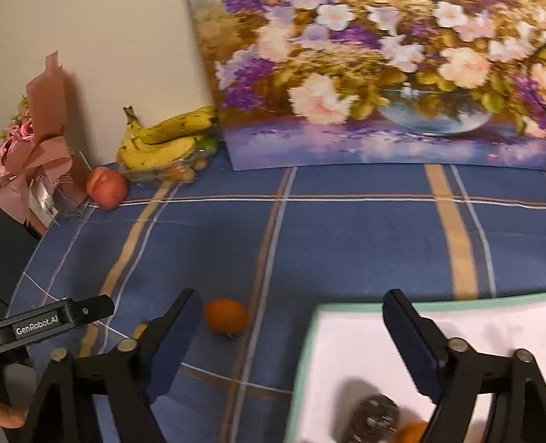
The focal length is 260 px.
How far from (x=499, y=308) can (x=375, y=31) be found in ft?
1.080

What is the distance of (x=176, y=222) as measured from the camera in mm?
364

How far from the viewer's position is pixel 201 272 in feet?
0.972

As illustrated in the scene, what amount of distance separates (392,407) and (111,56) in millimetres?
663

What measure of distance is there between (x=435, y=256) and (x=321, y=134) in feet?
0.708

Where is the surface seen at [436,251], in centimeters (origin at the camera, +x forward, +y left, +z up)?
(22.9, -16.7, -3.1)

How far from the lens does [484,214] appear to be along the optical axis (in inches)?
9.33

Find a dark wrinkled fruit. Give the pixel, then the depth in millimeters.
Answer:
[370, 425], 132 millimeters

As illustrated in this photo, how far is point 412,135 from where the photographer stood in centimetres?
30.1

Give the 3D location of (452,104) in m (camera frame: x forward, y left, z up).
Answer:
(0.255, -0.230, 0.154)

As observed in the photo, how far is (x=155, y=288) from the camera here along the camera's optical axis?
0.297m

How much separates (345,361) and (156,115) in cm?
51.1

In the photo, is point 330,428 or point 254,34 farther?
point 254,34

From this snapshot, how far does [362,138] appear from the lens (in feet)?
1.070

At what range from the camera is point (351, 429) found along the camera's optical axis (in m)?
0.138

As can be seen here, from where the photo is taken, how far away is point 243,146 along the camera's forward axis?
0.382 metres

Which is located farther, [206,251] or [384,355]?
[206,251]
